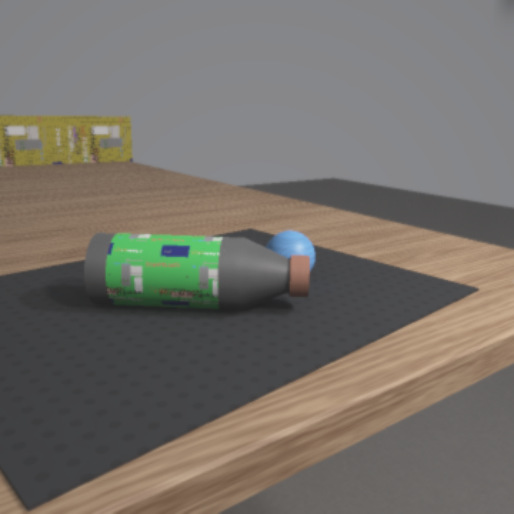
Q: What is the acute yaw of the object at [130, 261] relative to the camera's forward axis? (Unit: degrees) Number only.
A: 87
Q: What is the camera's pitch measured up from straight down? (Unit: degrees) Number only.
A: 74
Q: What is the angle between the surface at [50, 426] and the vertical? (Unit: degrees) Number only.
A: 90
